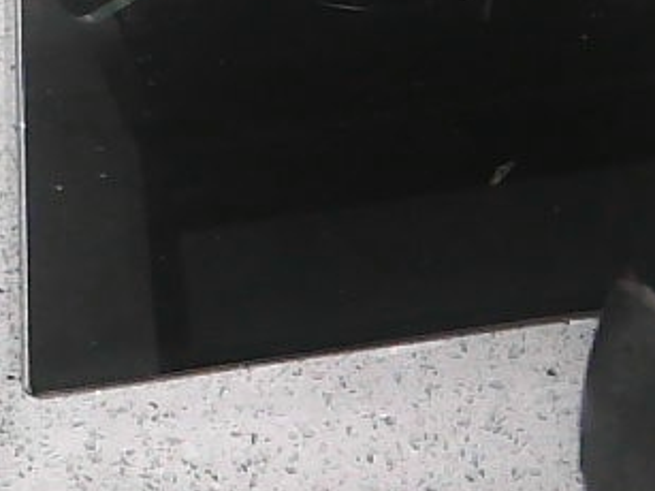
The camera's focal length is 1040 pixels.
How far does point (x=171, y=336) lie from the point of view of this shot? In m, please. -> About 0.310 m.
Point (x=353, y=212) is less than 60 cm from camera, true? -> yes
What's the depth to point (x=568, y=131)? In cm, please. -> Close to 32.4 cm.
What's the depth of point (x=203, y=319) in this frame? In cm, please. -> Its depth is about 31.1 cm.
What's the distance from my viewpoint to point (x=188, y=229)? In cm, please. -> Looks like 32.1 cm.
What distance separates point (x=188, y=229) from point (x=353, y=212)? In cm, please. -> They're about 5.1 cm apart.
